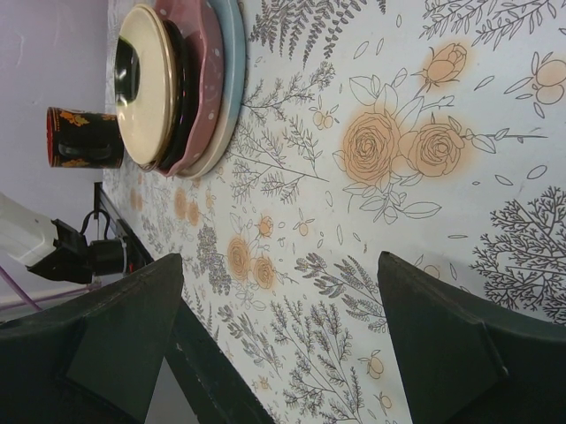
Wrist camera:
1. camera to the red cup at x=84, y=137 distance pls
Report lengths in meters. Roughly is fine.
0.59 m
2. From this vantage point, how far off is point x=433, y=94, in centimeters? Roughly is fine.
17 cm
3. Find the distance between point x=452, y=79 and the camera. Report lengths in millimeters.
161 mm
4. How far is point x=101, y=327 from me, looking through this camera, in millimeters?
82 mm
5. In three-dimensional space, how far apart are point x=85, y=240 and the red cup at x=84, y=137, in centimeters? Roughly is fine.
18 cm
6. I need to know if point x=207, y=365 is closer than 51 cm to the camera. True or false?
true
